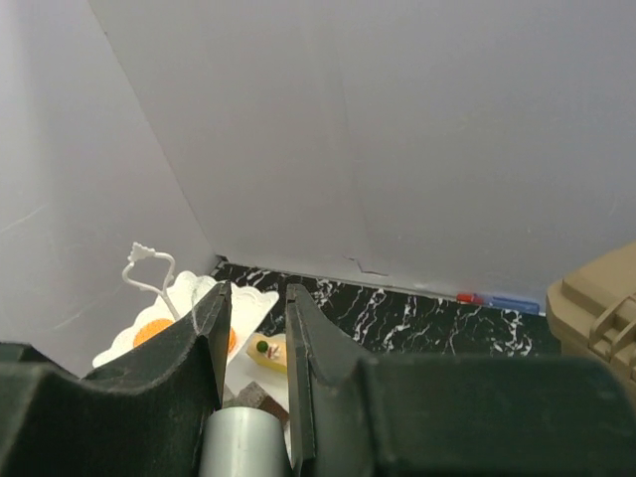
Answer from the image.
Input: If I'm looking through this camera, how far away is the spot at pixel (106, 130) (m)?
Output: That's 0.748 metres.
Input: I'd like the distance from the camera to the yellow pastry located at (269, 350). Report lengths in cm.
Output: Close to 50.7 centimetres.
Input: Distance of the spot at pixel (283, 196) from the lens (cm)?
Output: It's 81.0 centimetres away.
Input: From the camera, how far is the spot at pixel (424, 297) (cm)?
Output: That's 74.9 centimetres.
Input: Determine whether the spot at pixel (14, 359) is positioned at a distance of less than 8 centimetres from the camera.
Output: no
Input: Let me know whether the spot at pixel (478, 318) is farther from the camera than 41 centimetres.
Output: yes
